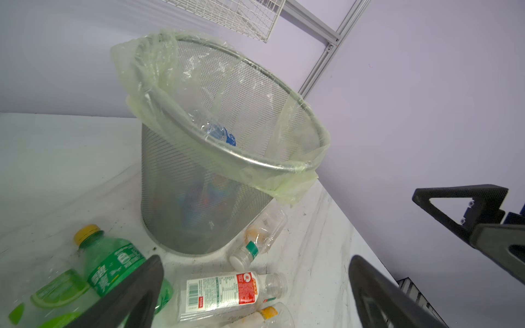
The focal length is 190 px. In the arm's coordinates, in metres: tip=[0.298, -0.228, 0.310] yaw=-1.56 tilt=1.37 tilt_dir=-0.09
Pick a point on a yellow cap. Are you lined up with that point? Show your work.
Yellow cap: at (90, 229)
Spot straight below the gripper: below the image
Error right in the image ≈ -0.154 m
Error up in the image ≈ 0.116 m
Image right, in the arm's axes = (cos(yaw), sin(yaw)) = (cos(-1.56), sin(-1.56)) = (0.011, -1.000)
Image up, in the arm's axes = (-sin(yaw), cos(yaw)) = (1.000, 0.011)
Move = error right · image right + error up · image up = -0.154 · (0.011, -1.000) + 0.116 · (1.000, 0.011) = (0.114, 0.155) m
New position = tip + move = (0.298, -0.228) + (0.114, 0.155) = (0.412, -0.073) m
Distance to move = √(0.114² + 0.155²) = 0.192 m
Lined up (within 0.02 m)? 0.192 ≥ 0.02, so no
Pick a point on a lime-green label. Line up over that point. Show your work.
Lime-green label: at (115, 264)
Spot straight below the gripper: below the image
Error right in the image ≈ -0.098 m
Error up in the image ≈ 0.072 m
Image right, in the arm's axes = (cos(yaw), sin(yaw)) = (cos(-1.56), sin(-1.56)) = (0.011, -1.000)
Image up, in the arm's axes = (-sin(yaw), cos(yaw)) = (1.000, 0.011)
Move = error right · image right + error up · image up = -0.098 · (0.011, -1.000) + 0.072 · (1.000, 0.011) = (0.071, 0.099) m
New position = tip + move = (0.298, -0.228) + (0.071, 0.099) = (0.369, -0.129) m
Distance to move = √(0.071² + 0.099²) = 0.122 m
Lined up already (within 0.02 m)? 0.122 ≥ 0.02, so no
